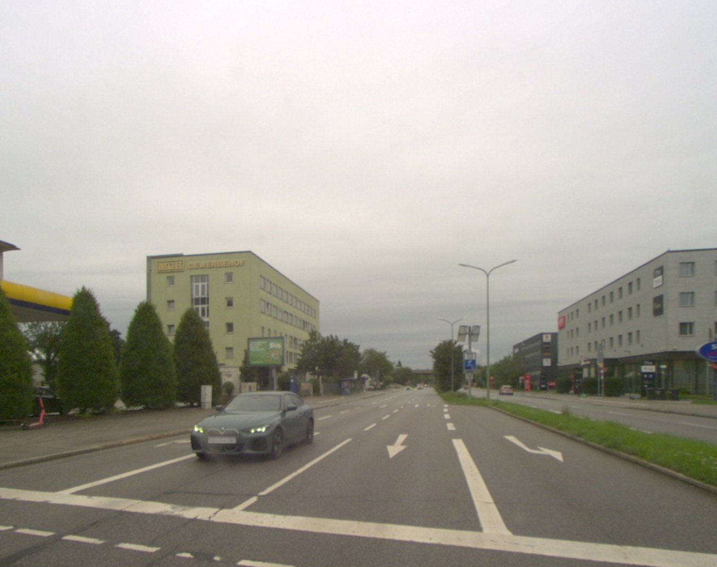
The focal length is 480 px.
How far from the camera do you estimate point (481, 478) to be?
8198mm

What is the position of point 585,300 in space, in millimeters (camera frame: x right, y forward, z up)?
(36653, 83305, -3316)

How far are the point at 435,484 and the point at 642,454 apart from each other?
435 cm

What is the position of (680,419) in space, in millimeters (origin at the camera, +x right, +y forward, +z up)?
(15490, 23685, -6643)

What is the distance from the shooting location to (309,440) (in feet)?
40.3

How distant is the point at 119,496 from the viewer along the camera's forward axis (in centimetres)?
682

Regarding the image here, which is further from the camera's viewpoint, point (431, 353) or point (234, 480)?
point (431, 353)

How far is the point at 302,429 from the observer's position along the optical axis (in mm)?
11803

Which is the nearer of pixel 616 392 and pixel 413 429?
pixel 413 429

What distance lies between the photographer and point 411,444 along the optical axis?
1289 centimetres

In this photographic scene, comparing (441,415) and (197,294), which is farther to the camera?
(197,294)

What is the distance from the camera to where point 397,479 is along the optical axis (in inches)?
317

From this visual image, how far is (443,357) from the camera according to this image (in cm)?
7456

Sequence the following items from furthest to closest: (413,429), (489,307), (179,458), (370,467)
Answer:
1. (489,307)
2. (413,429)
3. (179,458)
4. (370,467)

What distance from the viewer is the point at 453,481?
7.88m

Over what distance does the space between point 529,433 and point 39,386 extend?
16.9 m

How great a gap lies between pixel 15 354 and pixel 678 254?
2345 inches

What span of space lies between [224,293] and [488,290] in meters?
39.1

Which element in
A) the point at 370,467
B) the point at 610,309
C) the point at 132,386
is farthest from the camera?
the point at 610,309

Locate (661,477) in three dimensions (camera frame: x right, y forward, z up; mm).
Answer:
(4934, 7781, -3166)

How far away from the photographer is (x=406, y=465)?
9.42m

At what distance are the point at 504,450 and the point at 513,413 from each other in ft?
40.4

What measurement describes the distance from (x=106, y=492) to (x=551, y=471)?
25.9 feet
